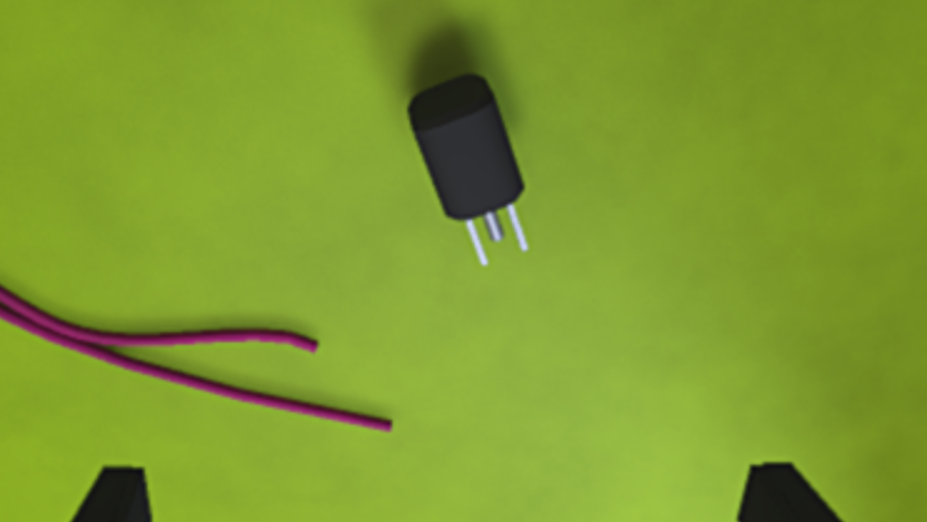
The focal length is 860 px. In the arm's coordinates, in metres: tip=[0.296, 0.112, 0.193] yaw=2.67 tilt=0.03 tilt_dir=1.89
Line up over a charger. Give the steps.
Charger: pixel (468, 153)
Going straight down, the gripper lands at: (399, 197)
Error right in the image ≈ 0.017 m
Error up in the image ≈ 0.027 m
Image right, in the arm's axes = (cos(yaw), sin(yaw)) = (cos(2.67), sin(2.67)) = (-0.891, 0.454)
Image up, in the arm's axes = (-sin(yaw), cos(yaw)) = (-0.454, -0.891)
Move = error right · image right + error up · image up = 0.017 · (-0.891, 0.454) + 0.027 · (-0.454, -0.891) = (-0.027, -0.016) m
Goal = tip + move = (0.296, 0.112) + (-0.027, -0.016) = (0.269, 0.096) m
Length of the move = √((-0.027)² + (-0.016)²) = 0.031 m
Lined up already (within 0.02 m)? 0.031 ≥ 0.02, so no
